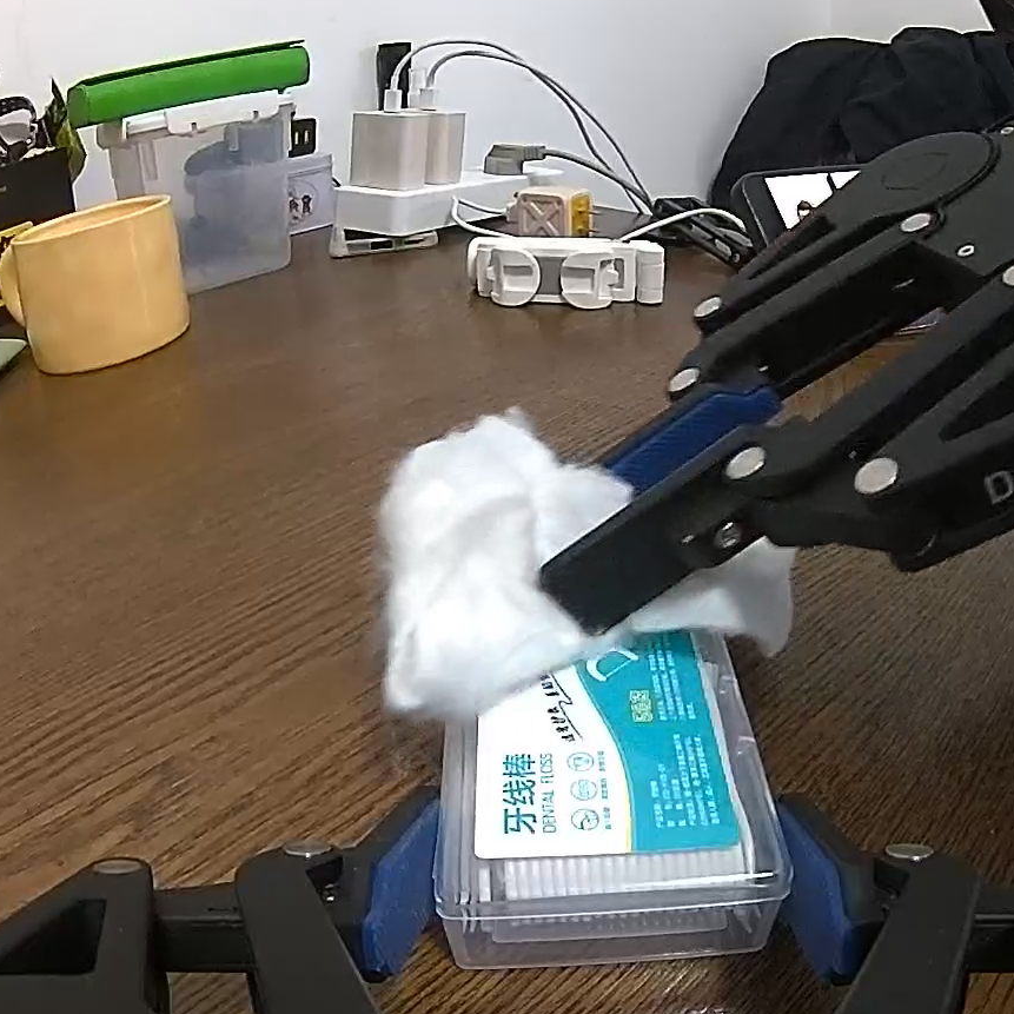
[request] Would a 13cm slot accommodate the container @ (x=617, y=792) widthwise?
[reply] yes
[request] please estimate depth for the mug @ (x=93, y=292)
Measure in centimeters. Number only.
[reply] 36.4
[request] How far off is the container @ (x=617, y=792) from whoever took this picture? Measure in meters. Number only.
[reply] 0.145
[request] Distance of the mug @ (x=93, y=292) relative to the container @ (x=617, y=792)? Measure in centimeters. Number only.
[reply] 38.7
